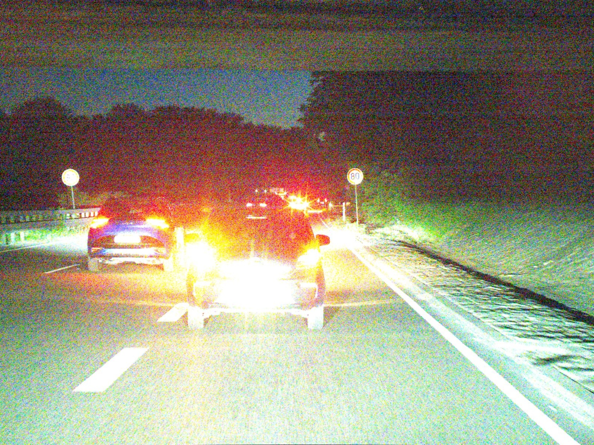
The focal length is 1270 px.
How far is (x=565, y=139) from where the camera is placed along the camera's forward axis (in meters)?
57.0

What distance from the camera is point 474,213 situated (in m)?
51.7

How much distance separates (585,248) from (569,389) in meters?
19.6

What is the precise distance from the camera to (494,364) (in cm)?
1218

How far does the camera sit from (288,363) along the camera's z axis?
40.2 ft

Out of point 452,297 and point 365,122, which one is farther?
point 365,122

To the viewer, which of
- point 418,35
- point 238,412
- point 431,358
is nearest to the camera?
point 238,412

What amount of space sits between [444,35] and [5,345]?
18834 millimetres

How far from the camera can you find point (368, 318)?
17040 millimetres

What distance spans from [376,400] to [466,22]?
800 inches

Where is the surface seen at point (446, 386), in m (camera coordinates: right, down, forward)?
(1.26, 1.38, 10.75)

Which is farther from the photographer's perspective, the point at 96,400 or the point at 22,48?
the point at 22,48

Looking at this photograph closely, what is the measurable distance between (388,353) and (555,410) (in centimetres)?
365

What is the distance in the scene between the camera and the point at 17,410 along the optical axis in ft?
30.7

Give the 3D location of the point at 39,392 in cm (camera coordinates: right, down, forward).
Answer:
(-209, 137, 1030)

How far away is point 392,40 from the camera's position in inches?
1250

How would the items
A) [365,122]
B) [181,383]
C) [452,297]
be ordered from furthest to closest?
1. [365,122]
2. [452,297]
3. [181,383]

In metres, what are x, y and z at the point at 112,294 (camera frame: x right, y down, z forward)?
(-3.08, 1.20, 21.25)

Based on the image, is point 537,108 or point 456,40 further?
point 537,108

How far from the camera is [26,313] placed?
57.3 ft

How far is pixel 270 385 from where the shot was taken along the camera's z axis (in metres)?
10.8

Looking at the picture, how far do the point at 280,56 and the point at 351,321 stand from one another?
22025mm

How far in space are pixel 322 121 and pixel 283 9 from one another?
49.9 m
